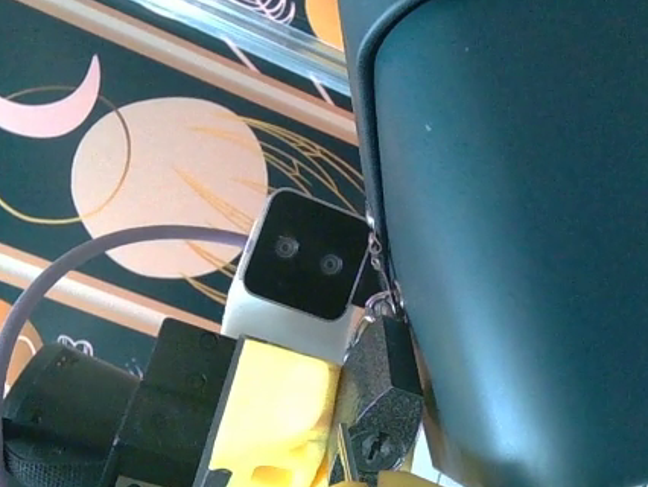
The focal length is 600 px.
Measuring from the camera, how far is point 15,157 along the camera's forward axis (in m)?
0.784

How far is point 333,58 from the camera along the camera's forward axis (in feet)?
2.844

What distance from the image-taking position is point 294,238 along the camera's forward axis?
0.734 feet

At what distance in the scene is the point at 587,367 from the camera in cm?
8.5

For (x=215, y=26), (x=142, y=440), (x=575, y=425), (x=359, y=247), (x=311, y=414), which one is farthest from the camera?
(x=215, y=26)

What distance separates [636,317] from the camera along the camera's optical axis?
84mm

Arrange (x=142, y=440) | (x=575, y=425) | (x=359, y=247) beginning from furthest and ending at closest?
(x=359, y=247), (x=142, y=440), (x=575, y=425)

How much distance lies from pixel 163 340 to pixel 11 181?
673 mm

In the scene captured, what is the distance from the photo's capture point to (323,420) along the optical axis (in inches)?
5.43

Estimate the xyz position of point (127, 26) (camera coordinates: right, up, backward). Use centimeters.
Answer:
(-26.7, 29.3, -85.4)

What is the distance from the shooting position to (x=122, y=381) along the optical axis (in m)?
0.269

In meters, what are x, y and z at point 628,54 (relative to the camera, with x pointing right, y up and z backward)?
(0.044, 0.027, -0.086)

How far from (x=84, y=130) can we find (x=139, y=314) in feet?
0.827

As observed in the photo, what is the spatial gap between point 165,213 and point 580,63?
0.755 metres

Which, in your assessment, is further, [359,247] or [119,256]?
[119,256]

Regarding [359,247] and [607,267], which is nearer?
[607,267]

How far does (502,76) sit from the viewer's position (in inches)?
3.56

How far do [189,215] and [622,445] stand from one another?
0.760m

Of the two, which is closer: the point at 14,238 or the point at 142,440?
the point at 142,440

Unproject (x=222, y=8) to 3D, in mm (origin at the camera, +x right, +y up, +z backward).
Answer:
(-139, 324, -864)

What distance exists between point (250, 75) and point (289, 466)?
0.790 metres

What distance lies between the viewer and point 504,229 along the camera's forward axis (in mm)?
90

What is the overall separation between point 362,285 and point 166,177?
0.638m
